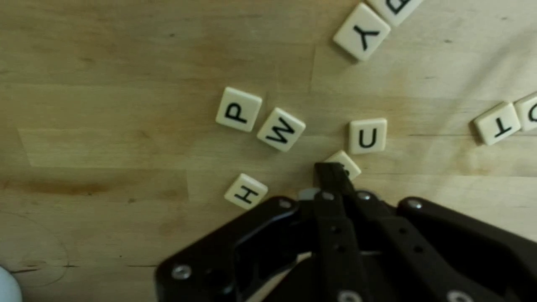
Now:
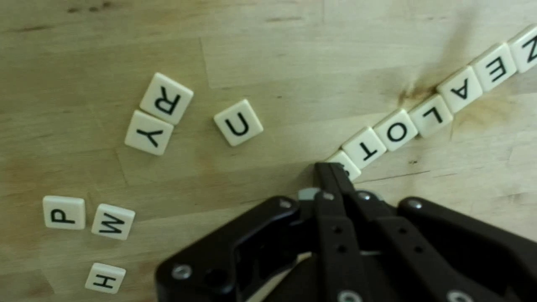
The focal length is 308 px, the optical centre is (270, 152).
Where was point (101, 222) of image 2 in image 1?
[272, 127]
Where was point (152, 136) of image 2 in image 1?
[366, 37]
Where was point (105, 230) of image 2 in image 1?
[271, 137]
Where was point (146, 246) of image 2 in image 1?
[297, 165]
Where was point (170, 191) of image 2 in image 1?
[347, 106]
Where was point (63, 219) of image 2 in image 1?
[236, 117]
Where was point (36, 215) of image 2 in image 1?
[207, 107]
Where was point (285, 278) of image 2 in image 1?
on the gripper
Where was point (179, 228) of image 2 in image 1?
[337, 151]
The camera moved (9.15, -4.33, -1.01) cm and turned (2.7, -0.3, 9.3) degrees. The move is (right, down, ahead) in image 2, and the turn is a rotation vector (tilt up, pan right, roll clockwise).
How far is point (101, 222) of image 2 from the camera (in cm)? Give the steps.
Same point in image 1: (272, 127)
Lens distortion: small
With the camera's turn undone = (272, 127) rotated by (-2.7, 0.3, -9.3) degrees = (271, 141)
Disparity in x = 271 - 101 = 170 px
Pixels from centre = 271 - 270 = 1 px
Depth = (focal length × move right - pixels from centre × move ahead) / disparity = (308 × 9.15 - 1 × (-1.01)) / 170 = (2818.2 - (-1.01)) / 170 = 2819.21 / 170 = 16.6 cm
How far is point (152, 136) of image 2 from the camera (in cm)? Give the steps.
Same point in image 1: (366, 37)
Lens distortion: small
With the camera's turn undone = (366, 37) rotated by (-2.7, 0.3, -9.3) degrees = (348, 39)
Disparity in x = 348 - 152 = 196 px
Pixels from centre = 348 - 270 = 78 px
Depth = (focal length × move right - pixels from centre × move ahead) / disparity = (308 × 9.15 - 78 × (-1.01)) / 196 = (2818.2 - (-78.78)) / 196 = 2896.98 / 196 = 14.8 cm
